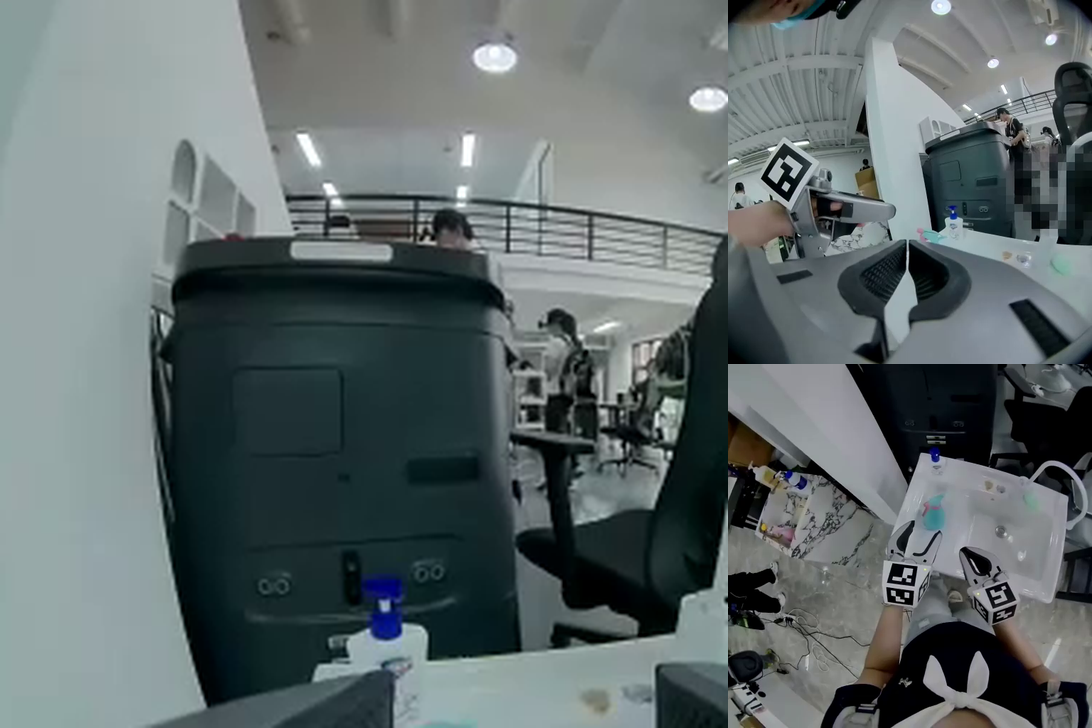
estimated depth of point column 263, row 347: 0.62 meters
distance between point column 269, row 222 and point column 184, row 272: 2.42 meters
point column 606, row 56 ↔ point column 621, row 269 distance: 2.56 meters
range to point column 621, row 269: 4.79 meters
point column 269, row 222 z-depth: 2.87 meters
point column 606, row 56 distance from viewpoint: 4.22 meters
